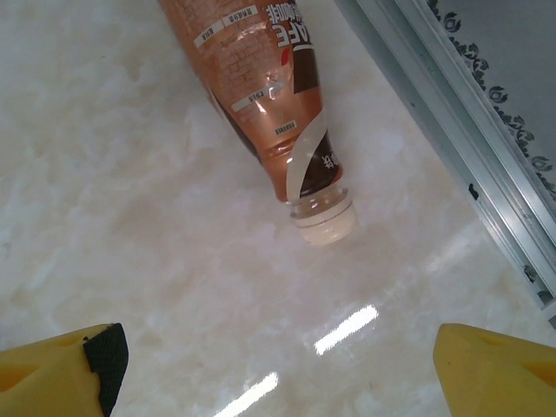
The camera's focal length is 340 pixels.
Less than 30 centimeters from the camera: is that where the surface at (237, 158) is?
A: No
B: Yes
B
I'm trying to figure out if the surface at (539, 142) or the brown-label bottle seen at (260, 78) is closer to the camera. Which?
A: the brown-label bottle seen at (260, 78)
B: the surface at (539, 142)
A
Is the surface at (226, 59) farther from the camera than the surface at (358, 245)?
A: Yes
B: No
B
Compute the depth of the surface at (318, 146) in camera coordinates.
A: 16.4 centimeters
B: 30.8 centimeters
A
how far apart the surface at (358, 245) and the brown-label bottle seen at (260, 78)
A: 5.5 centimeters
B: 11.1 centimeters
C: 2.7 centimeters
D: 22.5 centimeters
B
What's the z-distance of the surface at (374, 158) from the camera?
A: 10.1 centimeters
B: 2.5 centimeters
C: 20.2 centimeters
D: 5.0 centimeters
C
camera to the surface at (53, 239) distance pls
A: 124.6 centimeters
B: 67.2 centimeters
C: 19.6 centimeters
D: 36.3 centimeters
C
